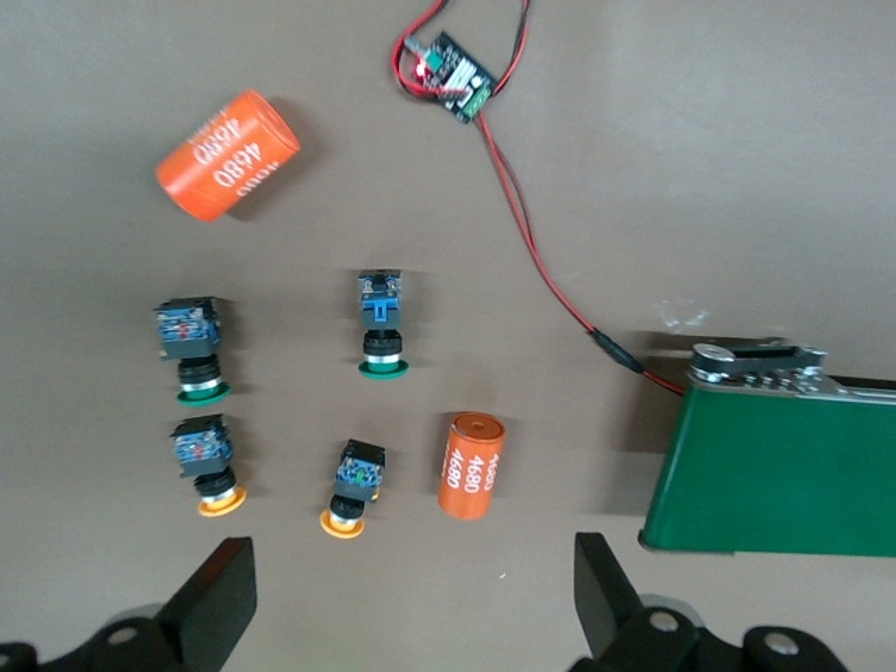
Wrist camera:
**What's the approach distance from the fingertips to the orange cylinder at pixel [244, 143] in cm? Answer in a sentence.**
That'd be 18.4 centimetres.

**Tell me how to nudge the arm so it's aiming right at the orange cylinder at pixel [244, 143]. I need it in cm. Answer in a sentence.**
Shift it 11.9 centimetres left and 16.9 centimetres up.

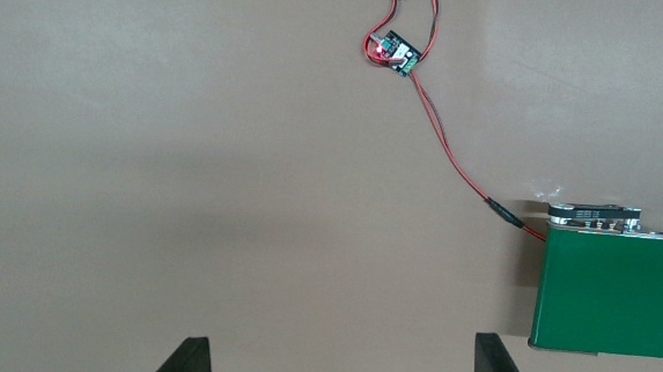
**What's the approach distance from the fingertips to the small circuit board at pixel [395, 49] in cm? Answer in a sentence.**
That'd be 39.8 centimetres.

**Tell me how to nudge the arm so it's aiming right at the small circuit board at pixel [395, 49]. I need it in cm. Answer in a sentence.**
Shift it 3.5 centimetres right and 18.3 centimetres up.

